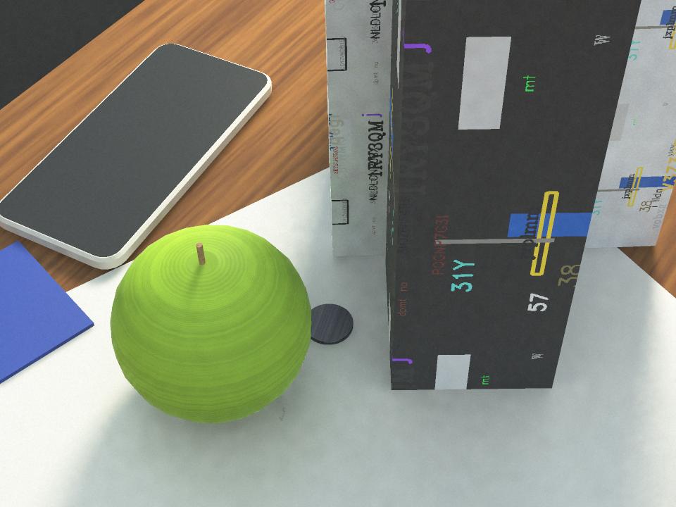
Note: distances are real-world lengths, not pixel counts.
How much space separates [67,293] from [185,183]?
0.084 m

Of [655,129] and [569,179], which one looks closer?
[569,179]

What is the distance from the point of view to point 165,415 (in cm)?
46.3

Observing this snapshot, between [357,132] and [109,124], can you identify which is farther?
[109,124]

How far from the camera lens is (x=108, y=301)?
50.5cm

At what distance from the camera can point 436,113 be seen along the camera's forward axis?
352mm

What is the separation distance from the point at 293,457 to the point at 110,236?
0.148 metres

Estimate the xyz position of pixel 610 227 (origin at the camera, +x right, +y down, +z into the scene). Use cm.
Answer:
(12.8, -1.2, 51.1)

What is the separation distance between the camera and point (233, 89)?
1.943ft

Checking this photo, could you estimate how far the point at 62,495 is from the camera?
438 mm

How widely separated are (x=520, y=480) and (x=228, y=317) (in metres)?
0.137

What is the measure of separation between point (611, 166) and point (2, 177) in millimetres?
306

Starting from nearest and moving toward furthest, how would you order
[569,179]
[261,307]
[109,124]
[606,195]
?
[569,179]
[261,307]
[606,195]
[109,124]

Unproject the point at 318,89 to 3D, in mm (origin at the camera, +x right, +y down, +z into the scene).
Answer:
(-11, -91, 605)

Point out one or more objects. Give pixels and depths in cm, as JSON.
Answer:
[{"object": "coin", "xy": [330, 324], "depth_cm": 49.2}]

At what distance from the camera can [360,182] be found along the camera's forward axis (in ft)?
1.587

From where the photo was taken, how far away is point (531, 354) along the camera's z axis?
1.476 feet

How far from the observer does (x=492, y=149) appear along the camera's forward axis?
0.364 metres
